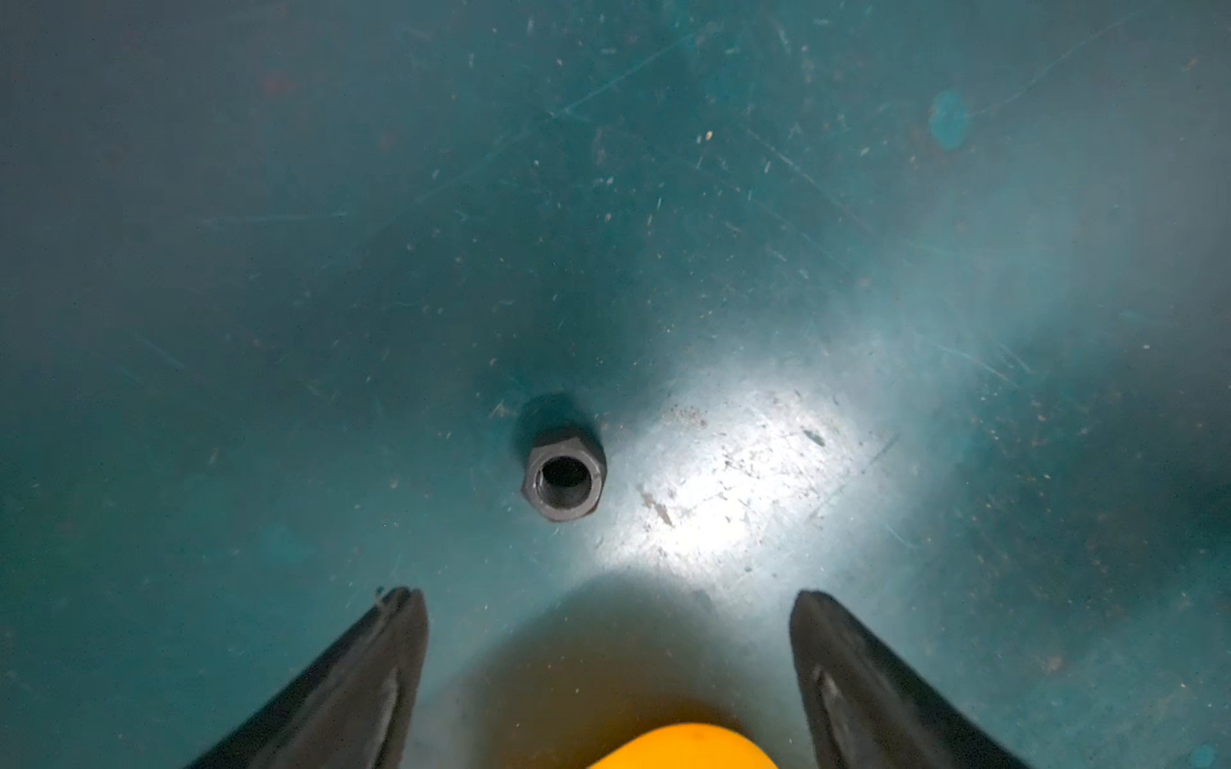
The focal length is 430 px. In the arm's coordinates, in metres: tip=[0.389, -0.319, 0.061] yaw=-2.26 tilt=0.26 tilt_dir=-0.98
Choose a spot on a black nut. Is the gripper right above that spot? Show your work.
Black nut: at (566, 466)
Where the gripper would land: (598, 503)
Error right in the picture ≈ -0.010 m
Error up in the picture ≈ 0.014 m
Picture right, in the arm's axes = (cos(yaw), sin(yaw)) = (cos(-2.26), sin(-2.26)) = (-0.636, -0.772)
Picture up, in the arm's axes = (-sin(yaw), cos(yaw)) = (0.772, -0.636)
Move = error right × picture right + error up × picture up = -0.010 × (-0.636, -0.772) + 0.014 × (0.772, -0.636) = (0.017, -0.001) m
New position = tip + move = (0.389, -0.319) + (0.017, -0.001) = (0.406, -0.320) m
Length of the move = √(0.017² + (-0.001)²) = 0.017 m
Lined up (within 0.02 m)? 0.017 < 0.02, so yes
